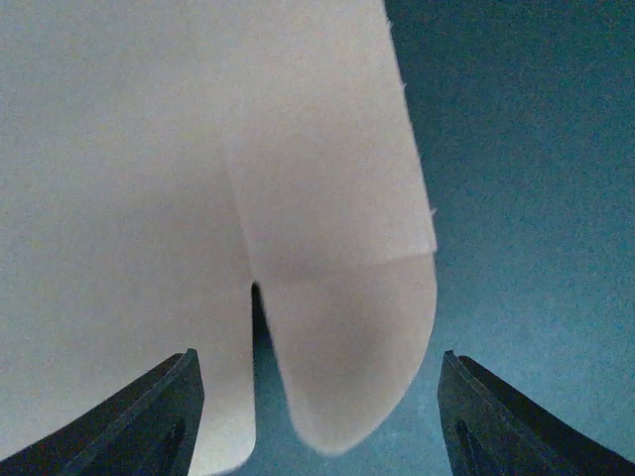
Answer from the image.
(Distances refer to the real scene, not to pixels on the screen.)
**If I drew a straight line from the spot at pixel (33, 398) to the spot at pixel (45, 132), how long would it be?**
9 cm

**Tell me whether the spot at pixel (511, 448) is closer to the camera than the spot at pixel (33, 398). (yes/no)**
yes

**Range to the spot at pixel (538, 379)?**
14 cm

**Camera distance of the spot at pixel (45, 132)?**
13 cm

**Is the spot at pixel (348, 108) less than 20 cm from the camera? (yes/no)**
yes

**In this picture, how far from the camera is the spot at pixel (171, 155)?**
13 cm

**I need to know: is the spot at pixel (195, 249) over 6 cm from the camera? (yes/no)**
yes

